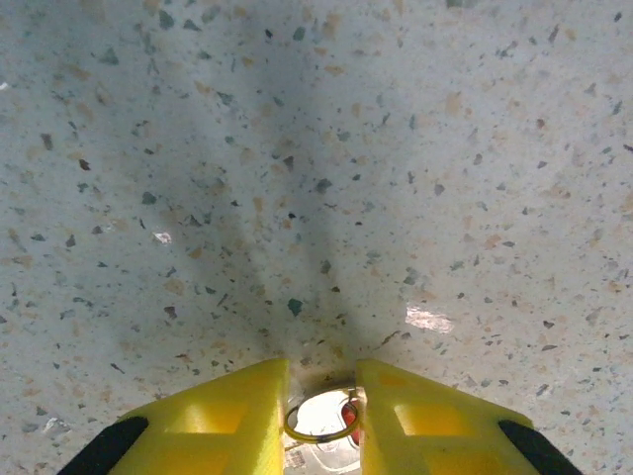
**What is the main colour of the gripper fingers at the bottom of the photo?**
The gripper fingers are mainly yellow.

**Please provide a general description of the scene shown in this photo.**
The photo shows a pale, glossy surface covered with small grey and tan speckles. Two gripper fingers enter from the bottom edge, and a thin metal ring is visible between them alongside something with a red part. Bright reflections and soft shadows appear on the surface.

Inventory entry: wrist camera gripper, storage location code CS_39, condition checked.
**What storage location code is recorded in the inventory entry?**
The recorded storage location code is CS_39.

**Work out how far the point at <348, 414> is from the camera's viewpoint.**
9.9 centimetres

